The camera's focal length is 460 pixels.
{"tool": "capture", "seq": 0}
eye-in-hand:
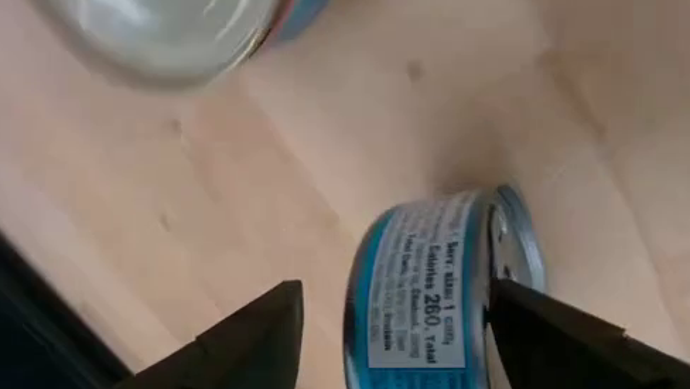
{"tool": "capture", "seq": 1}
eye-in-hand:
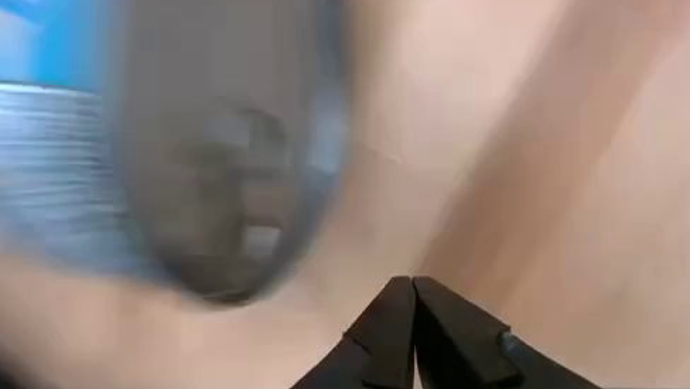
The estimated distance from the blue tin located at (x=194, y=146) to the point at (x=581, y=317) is 12 cm.
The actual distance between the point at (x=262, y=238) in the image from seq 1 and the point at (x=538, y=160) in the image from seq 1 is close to 8 cm.
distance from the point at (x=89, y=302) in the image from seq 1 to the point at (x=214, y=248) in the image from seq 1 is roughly 5 cm
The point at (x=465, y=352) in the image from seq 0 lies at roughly 8 cm from the camera.
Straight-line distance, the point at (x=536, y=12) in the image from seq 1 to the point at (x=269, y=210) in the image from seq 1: 9 cm.
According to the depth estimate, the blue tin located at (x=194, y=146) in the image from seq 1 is 14 cm from the camera.
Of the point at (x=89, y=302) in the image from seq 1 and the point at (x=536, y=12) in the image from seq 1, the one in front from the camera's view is the point at (x=536, y=12) in the image from seq 1.
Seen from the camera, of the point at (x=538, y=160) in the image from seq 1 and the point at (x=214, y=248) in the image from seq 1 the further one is the point at (x=214, y=248) in the image from seq 1.
